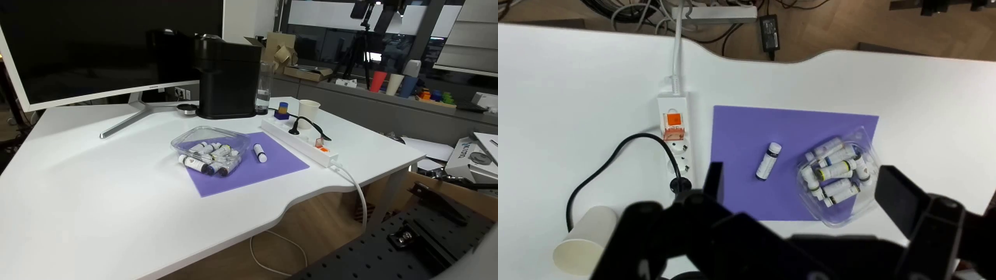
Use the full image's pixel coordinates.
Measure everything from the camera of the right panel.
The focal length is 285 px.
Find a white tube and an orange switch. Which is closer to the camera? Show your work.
White tube: pixel (769, 161), depth ≈ 55.8 cm
Orange switch: pixel (674, 119), depth ≈ 48.1 cm
Compare the depths: 48.1 < 55.8
Answer: orange switch
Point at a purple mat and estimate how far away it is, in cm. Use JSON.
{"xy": [747, 132], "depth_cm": 54.7}
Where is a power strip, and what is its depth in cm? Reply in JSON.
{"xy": [681, 154], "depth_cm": 51.8}
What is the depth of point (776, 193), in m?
0.618
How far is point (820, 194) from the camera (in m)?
0.603
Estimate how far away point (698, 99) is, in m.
0.509
